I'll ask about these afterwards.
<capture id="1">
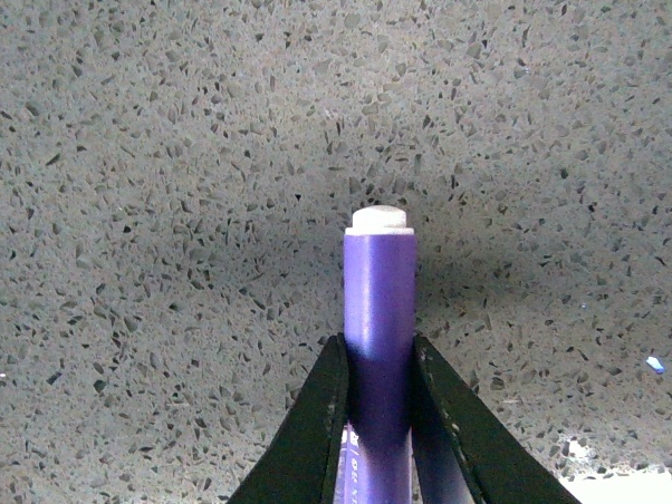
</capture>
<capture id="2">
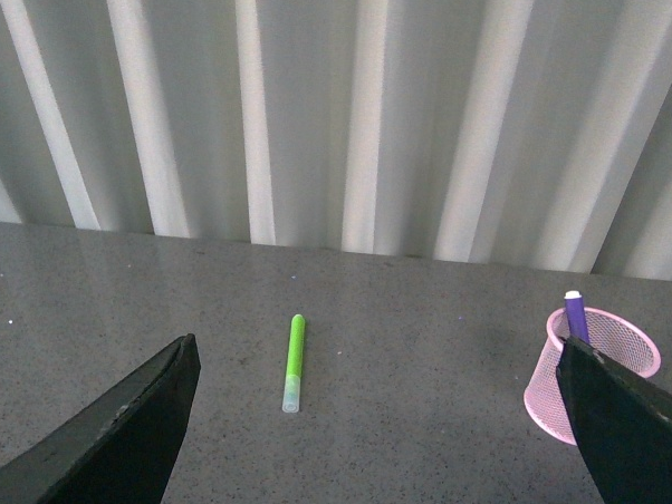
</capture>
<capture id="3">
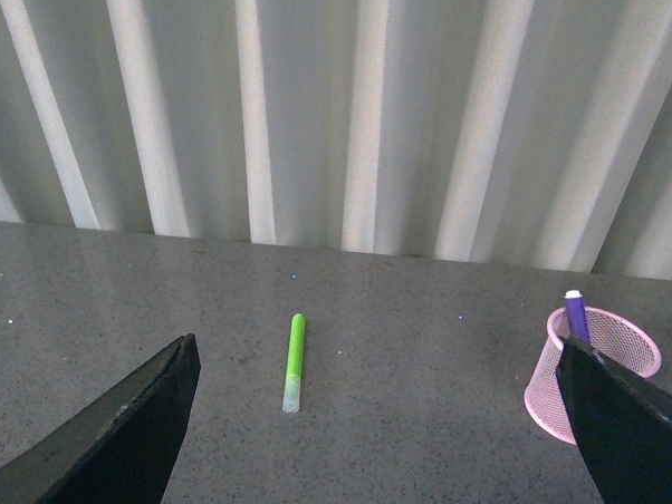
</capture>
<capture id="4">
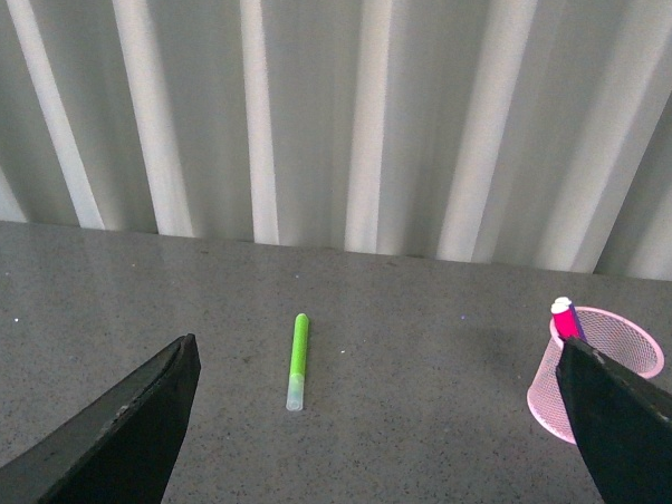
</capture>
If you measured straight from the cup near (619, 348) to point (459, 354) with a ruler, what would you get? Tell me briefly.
Around 158 millimetres, point to point.
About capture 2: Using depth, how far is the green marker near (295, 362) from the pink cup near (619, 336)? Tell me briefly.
About 314 millimetres, straight-line.
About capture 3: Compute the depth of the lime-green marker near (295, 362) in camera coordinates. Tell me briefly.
467 millimetres or so.
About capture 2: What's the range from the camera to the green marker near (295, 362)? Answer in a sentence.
The camera is 467 millimetres from the green marker near (295, 362).
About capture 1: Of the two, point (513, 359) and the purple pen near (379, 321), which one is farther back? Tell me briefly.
Point (513, 359), by depth.
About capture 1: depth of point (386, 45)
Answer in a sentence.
Its depth is about 105 millimetres.
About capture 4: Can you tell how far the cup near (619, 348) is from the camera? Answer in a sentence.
The camera is 413 millimetres from the cup near (619, 348).
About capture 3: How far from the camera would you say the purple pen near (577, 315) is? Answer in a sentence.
I'd say 405 millimetres.
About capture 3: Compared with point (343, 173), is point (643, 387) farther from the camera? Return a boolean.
False
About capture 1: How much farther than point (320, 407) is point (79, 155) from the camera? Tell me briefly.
Looks like 31 millimetres.
